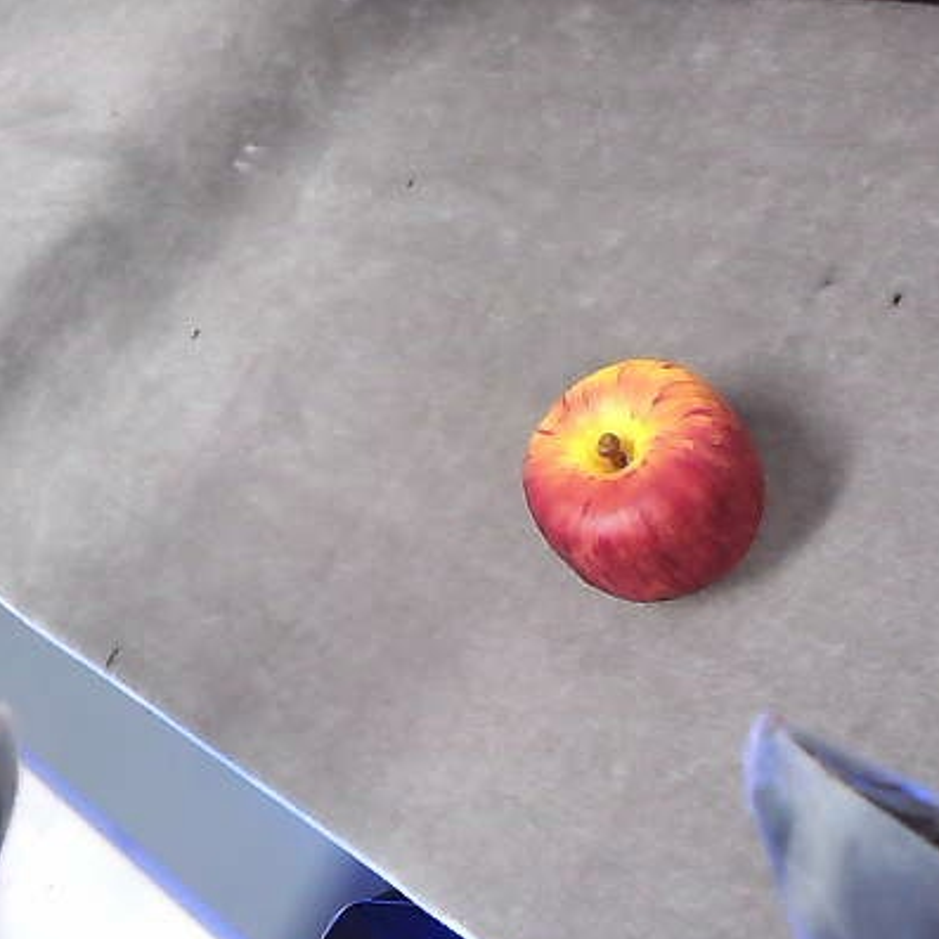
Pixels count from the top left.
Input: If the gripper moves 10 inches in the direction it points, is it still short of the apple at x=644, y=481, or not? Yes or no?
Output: no
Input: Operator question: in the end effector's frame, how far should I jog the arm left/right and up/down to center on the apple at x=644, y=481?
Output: right: 7.4 centimetres, then down: 2.3 centimetres
